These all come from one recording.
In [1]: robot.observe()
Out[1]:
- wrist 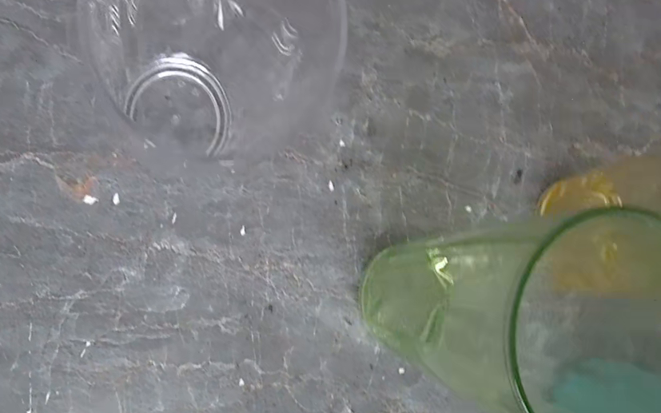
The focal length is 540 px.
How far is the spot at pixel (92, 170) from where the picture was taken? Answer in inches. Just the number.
10.7
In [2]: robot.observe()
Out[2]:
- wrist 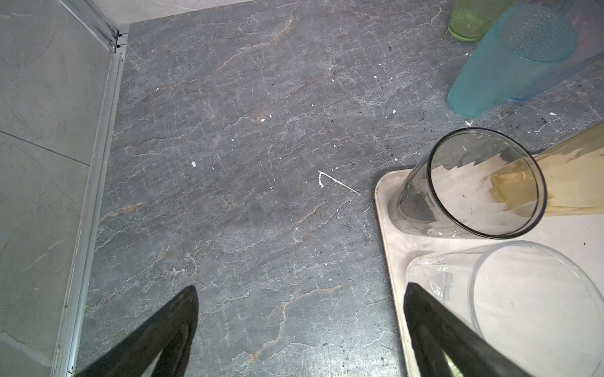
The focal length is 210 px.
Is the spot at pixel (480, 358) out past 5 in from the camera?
no
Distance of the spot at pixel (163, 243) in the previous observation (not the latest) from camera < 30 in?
yes
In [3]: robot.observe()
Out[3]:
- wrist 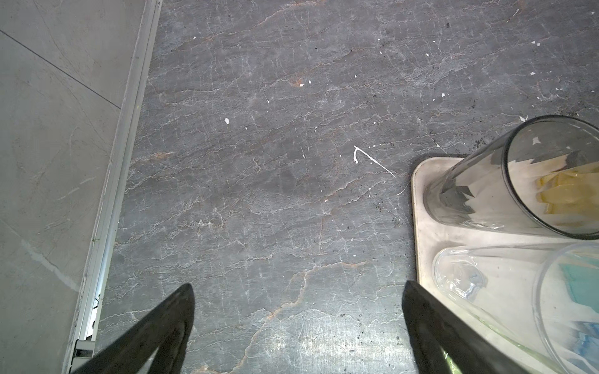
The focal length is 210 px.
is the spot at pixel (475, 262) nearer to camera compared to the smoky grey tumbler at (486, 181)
no
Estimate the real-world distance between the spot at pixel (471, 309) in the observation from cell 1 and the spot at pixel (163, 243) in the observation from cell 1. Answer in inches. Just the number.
6.2
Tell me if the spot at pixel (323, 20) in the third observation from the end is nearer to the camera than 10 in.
no
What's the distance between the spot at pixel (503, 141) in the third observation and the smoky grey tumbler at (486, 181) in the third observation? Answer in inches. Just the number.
1.2
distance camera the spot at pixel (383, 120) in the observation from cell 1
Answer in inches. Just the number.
13.3
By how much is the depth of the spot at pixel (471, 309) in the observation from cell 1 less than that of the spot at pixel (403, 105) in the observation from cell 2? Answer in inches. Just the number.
5.3
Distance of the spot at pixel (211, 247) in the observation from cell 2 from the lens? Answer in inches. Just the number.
11.9
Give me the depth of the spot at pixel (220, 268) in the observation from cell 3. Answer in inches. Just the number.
11.1
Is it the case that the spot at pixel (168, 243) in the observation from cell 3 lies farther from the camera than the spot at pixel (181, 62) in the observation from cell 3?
no
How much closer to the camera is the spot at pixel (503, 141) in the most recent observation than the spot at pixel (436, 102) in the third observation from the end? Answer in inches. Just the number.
7.7
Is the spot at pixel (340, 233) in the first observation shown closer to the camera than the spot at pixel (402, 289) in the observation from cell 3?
no
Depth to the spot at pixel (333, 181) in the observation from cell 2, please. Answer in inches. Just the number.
12.5
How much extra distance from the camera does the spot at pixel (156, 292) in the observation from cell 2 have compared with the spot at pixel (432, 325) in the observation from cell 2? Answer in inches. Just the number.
8.4
